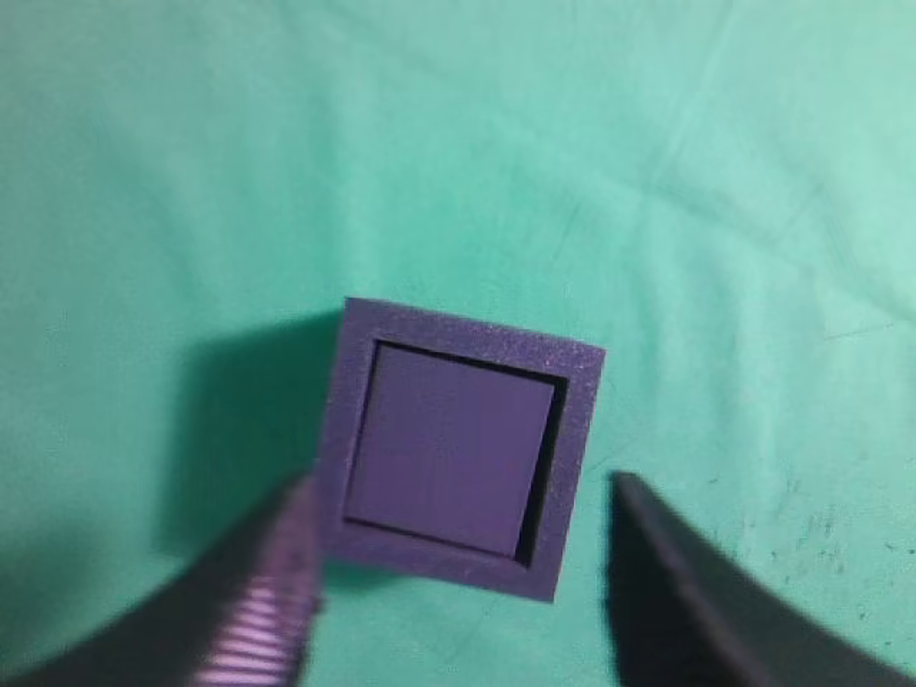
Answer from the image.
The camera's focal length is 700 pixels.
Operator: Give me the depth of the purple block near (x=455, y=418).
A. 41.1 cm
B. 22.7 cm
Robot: B
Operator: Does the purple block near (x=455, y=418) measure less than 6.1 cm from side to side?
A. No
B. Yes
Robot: A
